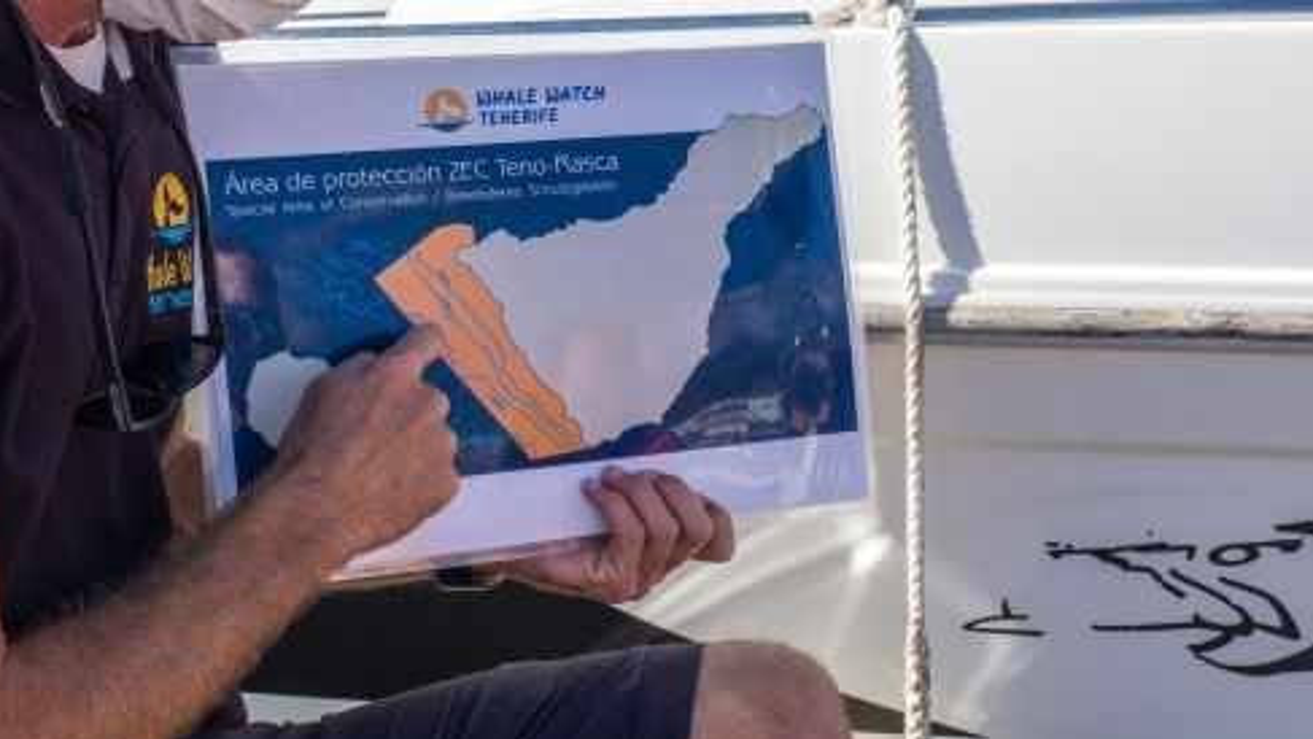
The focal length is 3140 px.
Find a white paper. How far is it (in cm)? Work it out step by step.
Position in the image: (545, 271)
Edge pixels: (211, 211), (858, 335)
Span in the image = √((858 − 211)² + (335 − 211)²) = 659 px
Real span ≈ 40.0 cm
Distance = focal length × real span ÷ span in the image = 3140 × 40.0 ÷ 659 = 190.6 cm
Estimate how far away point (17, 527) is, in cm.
168.1
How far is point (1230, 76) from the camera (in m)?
1.970
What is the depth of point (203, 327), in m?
1.839
